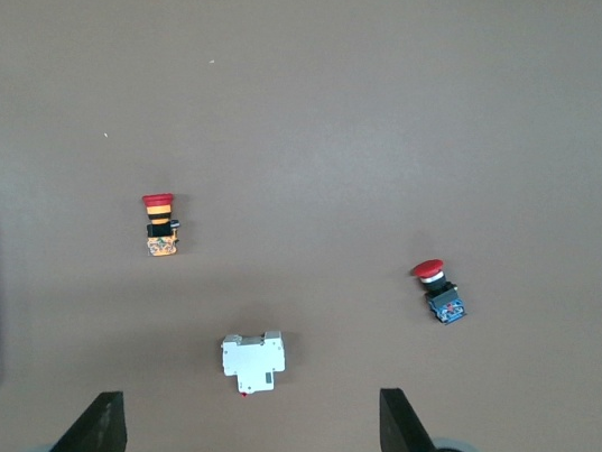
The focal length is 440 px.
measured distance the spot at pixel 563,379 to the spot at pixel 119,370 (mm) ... 601
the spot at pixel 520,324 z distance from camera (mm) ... 589
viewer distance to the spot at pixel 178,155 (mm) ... 560
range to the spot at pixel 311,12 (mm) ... 562
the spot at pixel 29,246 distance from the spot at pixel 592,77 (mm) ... 768
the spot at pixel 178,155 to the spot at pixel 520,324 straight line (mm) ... 507
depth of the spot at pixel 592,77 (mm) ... 581
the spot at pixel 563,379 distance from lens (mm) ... 595
